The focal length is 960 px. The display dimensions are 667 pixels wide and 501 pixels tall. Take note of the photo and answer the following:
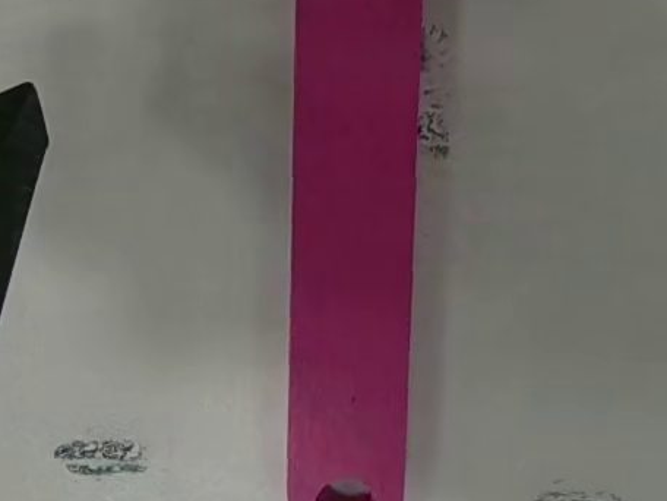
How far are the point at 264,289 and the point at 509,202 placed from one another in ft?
0.130

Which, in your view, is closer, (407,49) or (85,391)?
(407,49)

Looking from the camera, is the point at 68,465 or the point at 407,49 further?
the point at 68,465

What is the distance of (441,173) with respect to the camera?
143mm

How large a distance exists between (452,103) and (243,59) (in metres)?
0.032

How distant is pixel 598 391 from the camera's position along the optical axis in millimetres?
151

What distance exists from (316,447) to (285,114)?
5.0cm

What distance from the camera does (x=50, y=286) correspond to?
0.487 ft

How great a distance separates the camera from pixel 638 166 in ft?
0.467

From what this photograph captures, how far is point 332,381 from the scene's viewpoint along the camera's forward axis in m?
0.144

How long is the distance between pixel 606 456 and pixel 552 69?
0.061 m

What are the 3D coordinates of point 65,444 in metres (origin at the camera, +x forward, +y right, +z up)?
(0.155, -0.043, -0.030)

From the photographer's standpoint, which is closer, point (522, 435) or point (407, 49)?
point (407, 49)

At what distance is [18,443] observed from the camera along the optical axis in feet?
0.508

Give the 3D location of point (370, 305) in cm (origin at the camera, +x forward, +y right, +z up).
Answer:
(14.1, 0.5, -0.8)

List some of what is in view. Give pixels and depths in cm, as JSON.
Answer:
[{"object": "loose pink bar", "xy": [354, 100], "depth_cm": 13.3}]

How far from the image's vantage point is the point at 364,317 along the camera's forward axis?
0.142m

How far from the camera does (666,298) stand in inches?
5.79
